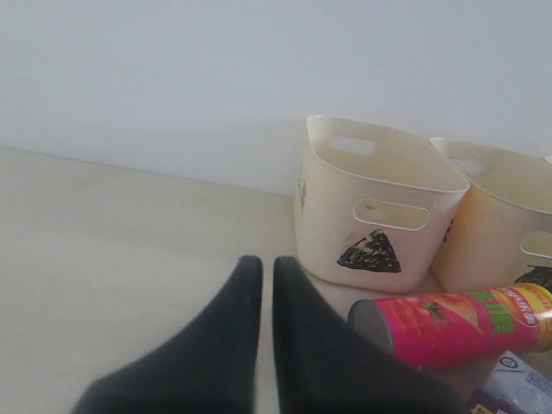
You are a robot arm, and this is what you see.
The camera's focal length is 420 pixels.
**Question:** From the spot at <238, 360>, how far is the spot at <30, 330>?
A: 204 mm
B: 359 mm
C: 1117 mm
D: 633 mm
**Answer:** B: 359 mm

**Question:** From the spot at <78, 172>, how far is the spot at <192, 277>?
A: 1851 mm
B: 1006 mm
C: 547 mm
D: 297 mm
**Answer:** D: 297 mm

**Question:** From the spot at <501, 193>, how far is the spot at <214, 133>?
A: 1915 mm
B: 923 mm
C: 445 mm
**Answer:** C: 445 mm

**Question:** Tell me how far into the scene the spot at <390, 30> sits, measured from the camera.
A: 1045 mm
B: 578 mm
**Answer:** B: 578 mm

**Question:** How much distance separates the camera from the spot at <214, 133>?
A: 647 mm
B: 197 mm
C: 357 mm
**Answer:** A: 647 mm

